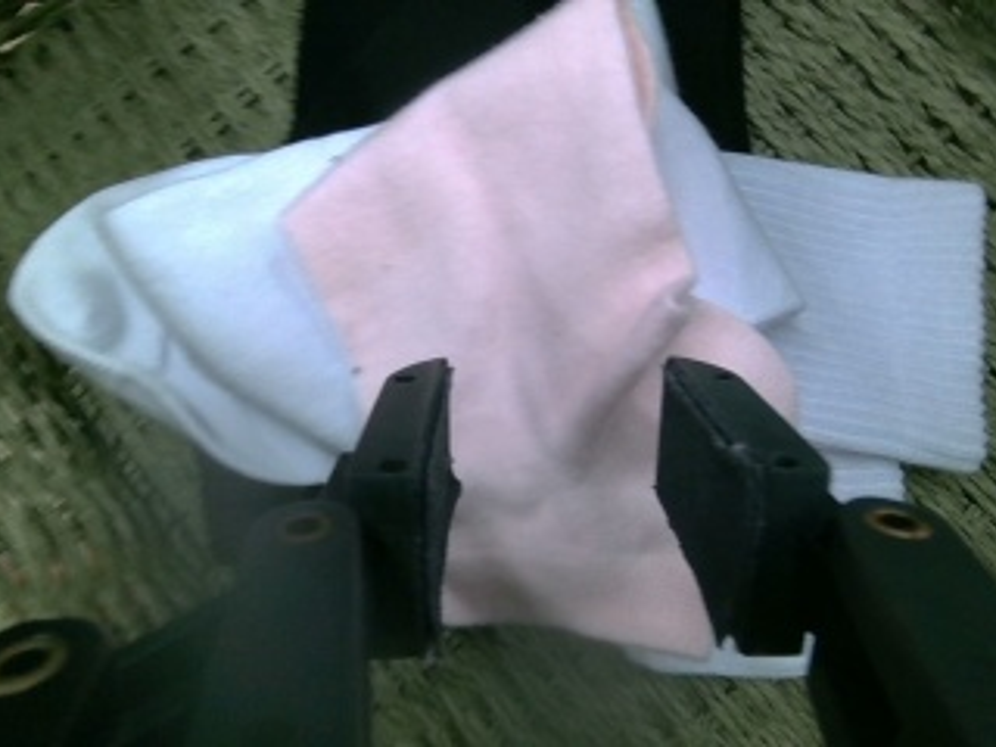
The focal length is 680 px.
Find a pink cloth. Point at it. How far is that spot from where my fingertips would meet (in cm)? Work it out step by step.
Where the fingertips would meet: pixel (550, 412), depth ≈ 11.2 cm
Pink cloth: pixel (487, 238), depth ≈ 13.8 cm
Forward = object depth - fingertip depth = 13.8 - 11.2 = 2.6 cm
Right of the fingertips ≈ -1.1 cm
Down from the fingertips ≈ -3.4 cm
Total distance = √(forward² + right² + down²) = √(2.6² + (-1.1)² + (-3.4)²) = 4.4 cm
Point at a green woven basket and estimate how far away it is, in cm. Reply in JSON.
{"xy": [20, 101], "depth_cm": 19.9}
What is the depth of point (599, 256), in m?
0.129
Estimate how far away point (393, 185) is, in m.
0.141
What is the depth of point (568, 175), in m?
0.129
